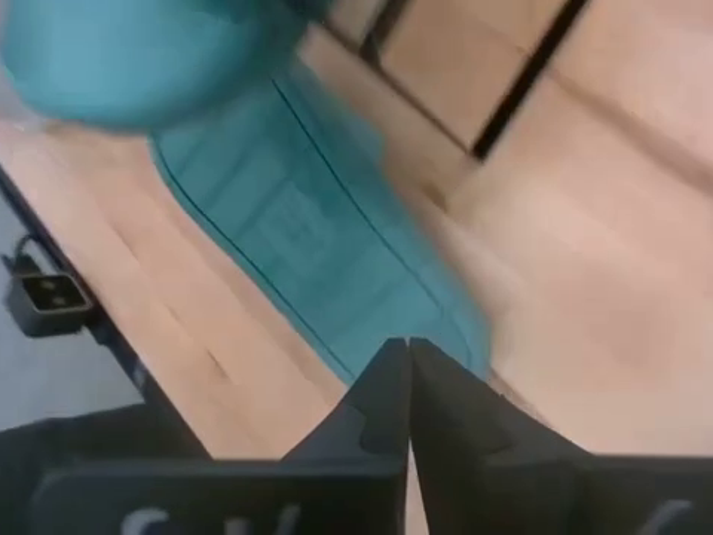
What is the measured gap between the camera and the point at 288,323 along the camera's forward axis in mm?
328

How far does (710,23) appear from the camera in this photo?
0.721 feet

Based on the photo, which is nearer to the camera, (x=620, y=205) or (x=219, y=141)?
(x=620, y=205)

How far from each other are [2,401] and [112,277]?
1931 mm

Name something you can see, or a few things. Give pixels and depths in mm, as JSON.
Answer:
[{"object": "table-level teal slide", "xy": [326, 237], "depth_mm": 291}]

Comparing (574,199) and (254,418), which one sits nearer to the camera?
(574,199)

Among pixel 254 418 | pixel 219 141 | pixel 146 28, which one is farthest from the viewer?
pixel 254 418

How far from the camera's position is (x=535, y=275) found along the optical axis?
255 millimetres

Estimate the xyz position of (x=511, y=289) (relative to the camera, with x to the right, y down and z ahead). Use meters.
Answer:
(0.084, 0.012, 0.261)

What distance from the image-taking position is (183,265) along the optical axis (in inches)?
14.58

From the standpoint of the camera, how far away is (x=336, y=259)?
11.39 inches

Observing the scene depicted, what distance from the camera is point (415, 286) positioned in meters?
0.271

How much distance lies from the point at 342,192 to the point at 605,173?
0.141 m

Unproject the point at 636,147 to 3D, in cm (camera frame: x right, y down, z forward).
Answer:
(13.8, -5.9, 23.3)

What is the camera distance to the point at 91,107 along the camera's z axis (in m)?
0.151

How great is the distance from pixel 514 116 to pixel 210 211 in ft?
0.623

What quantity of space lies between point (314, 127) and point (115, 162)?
0.212m

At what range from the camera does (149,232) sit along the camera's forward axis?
1.267 ft
